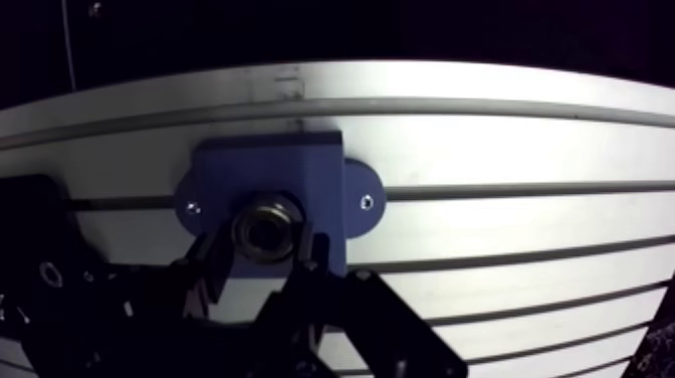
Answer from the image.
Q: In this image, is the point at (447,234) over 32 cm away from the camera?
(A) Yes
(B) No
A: (B)
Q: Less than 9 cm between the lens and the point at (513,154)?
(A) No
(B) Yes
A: (A)
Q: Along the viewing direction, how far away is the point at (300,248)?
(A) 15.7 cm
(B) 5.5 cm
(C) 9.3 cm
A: (A)
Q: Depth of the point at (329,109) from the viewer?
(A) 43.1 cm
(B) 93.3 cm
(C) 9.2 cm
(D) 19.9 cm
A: (D)
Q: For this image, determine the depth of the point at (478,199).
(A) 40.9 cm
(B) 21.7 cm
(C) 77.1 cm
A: (B)
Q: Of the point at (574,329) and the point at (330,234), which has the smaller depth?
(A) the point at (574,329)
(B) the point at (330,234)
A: (B)
